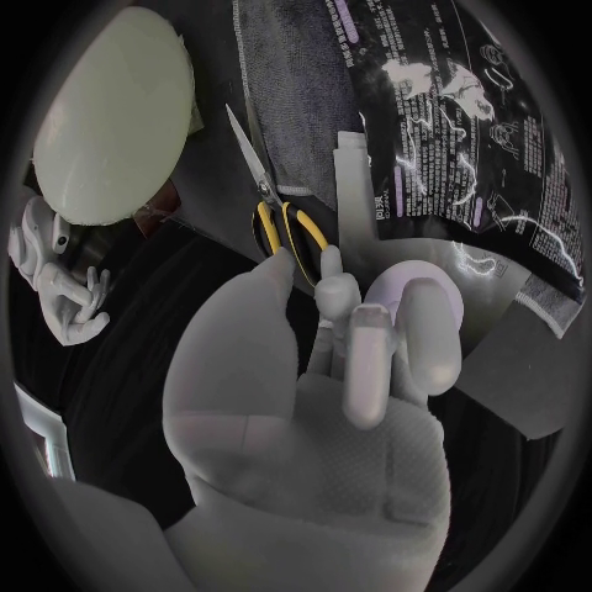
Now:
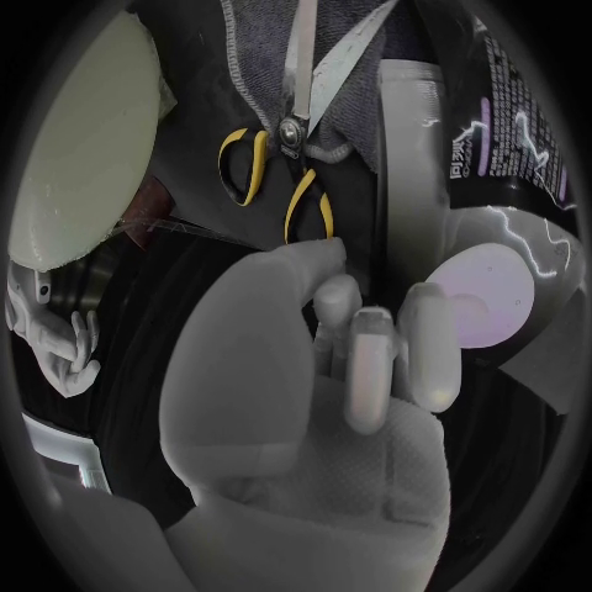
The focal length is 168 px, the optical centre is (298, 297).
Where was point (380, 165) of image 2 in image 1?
[331, 209]
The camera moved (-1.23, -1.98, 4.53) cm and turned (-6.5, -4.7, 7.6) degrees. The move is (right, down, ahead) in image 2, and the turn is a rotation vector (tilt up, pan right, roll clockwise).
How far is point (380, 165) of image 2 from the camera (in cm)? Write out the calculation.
Same point in image 1: (331, 209)
Lens distortion: too large to triangulate
Depth by eye ≈ 6.4 cm
